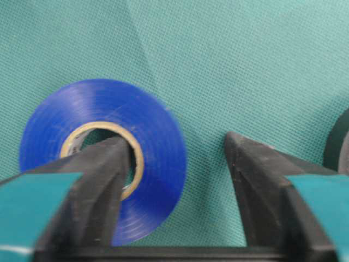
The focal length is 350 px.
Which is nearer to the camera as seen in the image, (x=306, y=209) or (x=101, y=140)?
(x=306, y=209)

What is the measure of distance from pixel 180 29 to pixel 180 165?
6.3cm

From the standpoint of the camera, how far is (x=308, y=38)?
15.4cm

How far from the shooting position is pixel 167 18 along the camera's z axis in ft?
0.524

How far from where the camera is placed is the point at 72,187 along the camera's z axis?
88mm

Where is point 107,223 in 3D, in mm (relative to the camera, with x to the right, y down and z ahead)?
(-22, 34, 124)

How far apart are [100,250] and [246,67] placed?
109 mm

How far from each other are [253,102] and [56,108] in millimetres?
87

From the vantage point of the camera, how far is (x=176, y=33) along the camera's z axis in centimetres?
16.0

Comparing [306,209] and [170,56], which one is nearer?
[306,209]

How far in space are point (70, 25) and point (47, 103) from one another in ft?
0.138

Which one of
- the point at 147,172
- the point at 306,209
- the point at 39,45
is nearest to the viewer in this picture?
the point at 306,209

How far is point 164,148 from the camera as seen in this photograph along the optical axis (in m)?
0.142

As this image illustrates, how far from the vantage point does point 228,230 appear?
0.537 feet

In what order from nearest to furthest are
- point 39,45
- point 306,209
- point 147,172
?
point 306,209 → point 147,172 → point 39,45

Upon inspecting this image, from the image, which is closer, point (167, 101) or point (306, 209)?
point (306, 209)

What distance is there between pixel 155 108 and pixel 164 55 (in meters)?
0.033

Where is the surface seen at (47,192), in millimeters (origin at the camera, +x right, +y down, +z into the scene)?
(-29, 15, 82)

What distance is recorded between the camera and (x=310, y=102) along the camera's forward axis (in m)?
0.156

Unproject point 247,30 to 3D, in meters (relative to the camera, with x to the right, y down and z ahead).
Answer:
(0.035, -0.044, 0.157)

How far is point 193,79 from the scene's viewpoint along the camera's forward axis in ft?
0.526

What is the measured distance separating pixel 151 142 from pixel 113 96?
2.5 cm

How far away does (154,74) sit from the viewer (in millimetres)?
162
